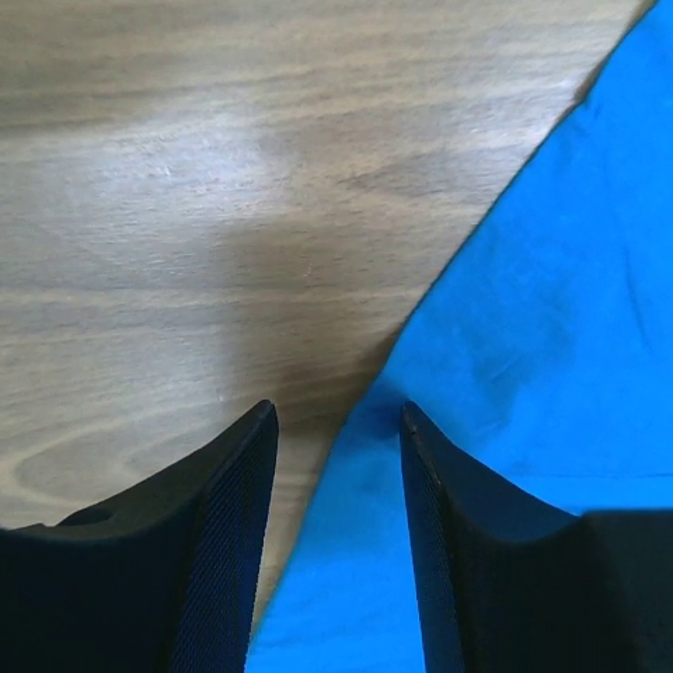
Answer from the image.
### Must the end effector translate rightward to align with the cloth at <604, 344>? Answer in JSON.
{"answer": true}

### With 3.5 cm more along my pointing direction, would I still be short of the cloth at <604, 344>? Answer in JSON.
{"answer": false}

